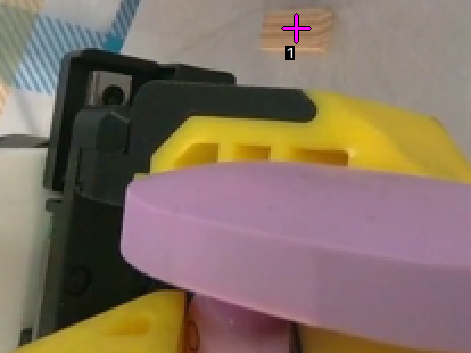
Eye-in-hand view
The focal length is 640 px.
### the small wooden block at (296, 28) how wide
0.033 meters

